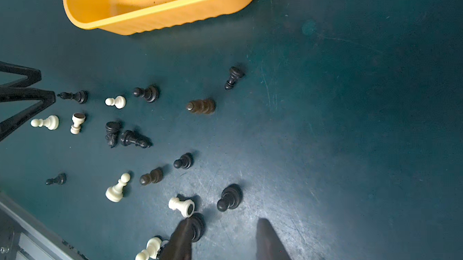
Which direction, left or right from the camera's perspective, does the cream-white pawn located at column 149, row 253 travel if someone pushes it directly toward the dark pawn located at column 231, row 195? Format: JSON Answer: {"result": "right"}
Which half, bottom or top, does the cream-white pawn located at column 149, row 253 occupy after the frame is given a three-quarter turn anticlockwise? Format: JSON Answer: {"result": "top"}
